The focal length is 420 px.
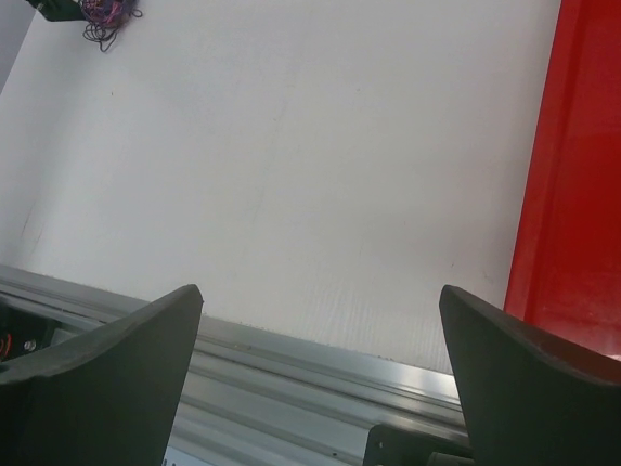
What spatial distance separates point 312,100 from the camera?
0.470 m

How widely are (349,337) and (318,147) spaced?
199 millimetres

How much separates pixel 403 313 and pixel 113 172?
16.86 inches

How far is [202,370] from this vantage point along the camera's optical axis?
0.425 m

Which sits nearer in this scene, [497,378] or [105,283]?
[497,378]

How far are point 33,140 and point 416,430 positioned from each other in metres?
0.687

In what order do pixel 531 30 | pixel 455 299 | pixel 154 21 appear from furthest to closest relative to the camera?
pixel 154 21, pixel 531 30, pixel 455 299

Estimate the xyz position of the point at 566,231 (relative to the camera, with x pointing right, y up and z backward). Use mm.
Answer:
(196, 1, -316)

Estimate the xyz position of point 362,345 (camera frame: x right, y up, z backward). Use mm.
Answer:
(46, -98, -367)

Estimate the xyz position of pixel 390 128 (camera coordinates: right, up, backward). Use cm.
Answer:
(8.0, 10.4, -41.9)

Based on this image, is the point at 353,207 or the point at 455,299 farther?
the point at 353,207

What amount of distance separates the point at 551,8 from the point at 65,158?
0.632 m

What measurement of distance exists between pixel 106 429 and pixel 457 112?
0.391m

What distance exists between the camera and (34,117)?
26.97 inches

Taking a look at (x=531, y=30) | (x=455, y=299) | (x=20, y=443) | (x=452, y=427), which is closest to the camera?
(x=20, y=443)

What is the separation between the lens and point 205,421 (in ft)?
1.334

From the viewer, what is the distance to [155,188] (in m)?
0.530

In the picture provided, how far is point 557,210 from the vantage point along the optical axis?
1.055 feet

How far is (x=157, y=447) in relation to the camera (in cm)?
10.8

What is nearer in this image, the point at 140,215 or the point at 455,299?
the point at 455,299

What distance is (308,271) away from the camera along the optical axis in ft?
1.347

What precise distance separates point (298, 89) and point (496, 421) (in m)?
0.443

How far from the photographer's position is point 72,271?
545 millimetres
